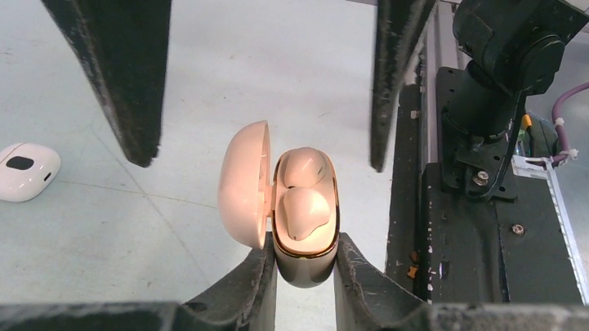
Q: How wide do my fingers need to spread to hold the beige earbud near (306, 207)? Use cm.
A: 1.4 centimeters or so.
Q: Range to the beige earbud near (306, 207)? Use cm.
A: That's 10.9 centimeters.
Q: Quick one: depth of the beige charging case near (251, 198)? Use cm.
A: Depth: 10.4 centimeters.
